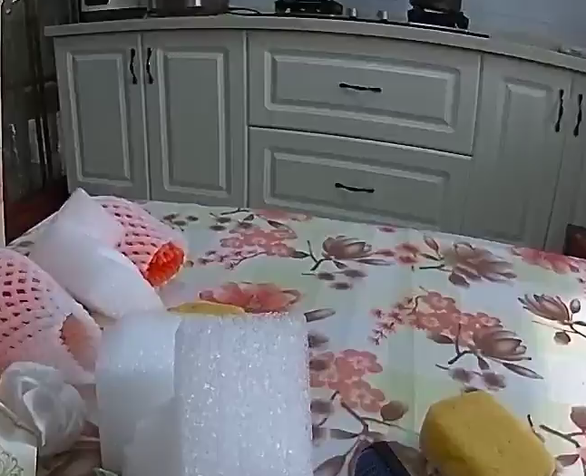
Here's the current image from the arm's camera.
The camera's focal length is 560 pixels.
<question>For the tablecloth at (x=514, y=361) and the mustard-yellow sponge at (x=487, y=451), whose distance to the camera is larger?
A) the mustard-yellow sponge
B) the tablecloth</question>
<answer>B</answer>
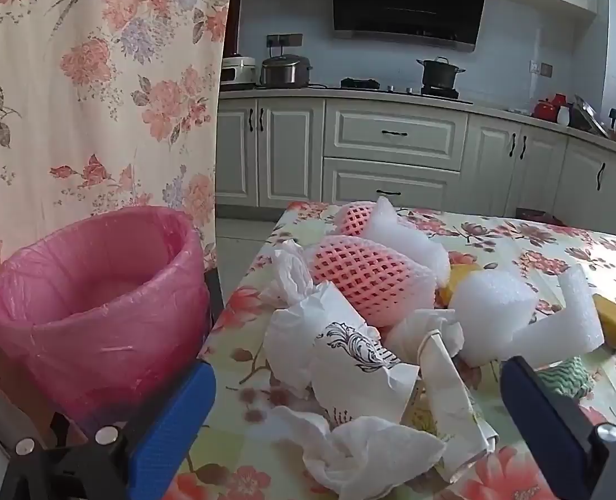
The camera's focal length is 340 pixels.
<question>For the spot at pixel (x=90, y=86) and the spot at pixel (x=243, y=147), whose distance to the camera is larger?
A) the spot at pixel (x=90, y=86)
B) the spot at pixel (x=243, y=147)</question>
<answer>B</answer>
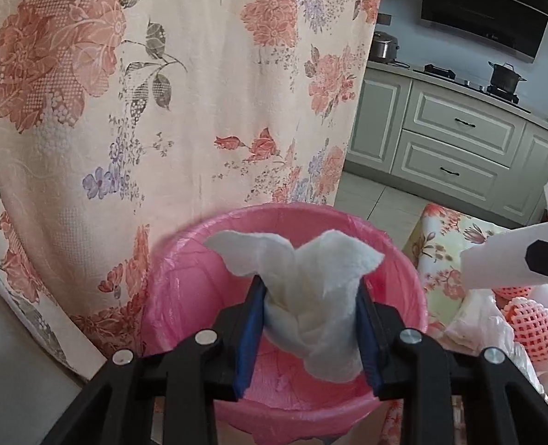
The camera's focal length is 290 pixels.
<question>For the crumpled tissue at (x=305, y=280) and the pink-lined bin at (x=279, y=383), whose distance to the camera is larger?
A) the pink-lined bin
B) the crumpled tissue</question>
<answer>A</answer>
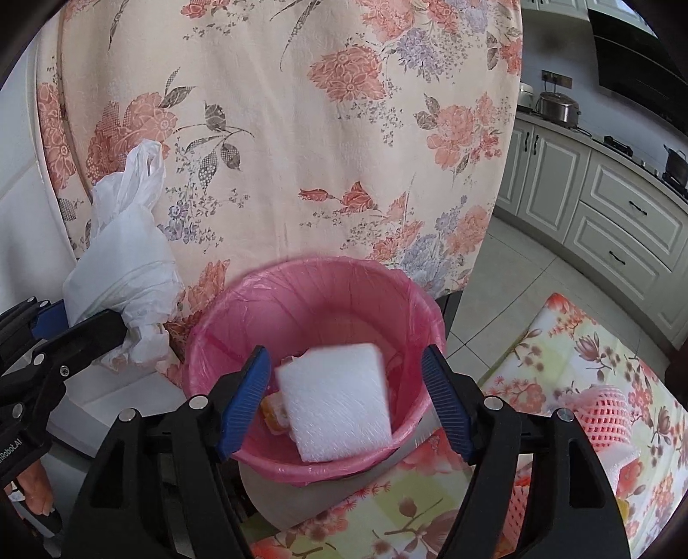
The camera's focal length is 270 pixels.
<question>For the pink-lined bin at (x=322, y=308) and the flowered curtain at (x=301, y=129), whose distance to the camera is larger?
A) the flowered curtain
B) the pink-lined bin</question>
<answer>B</answer>
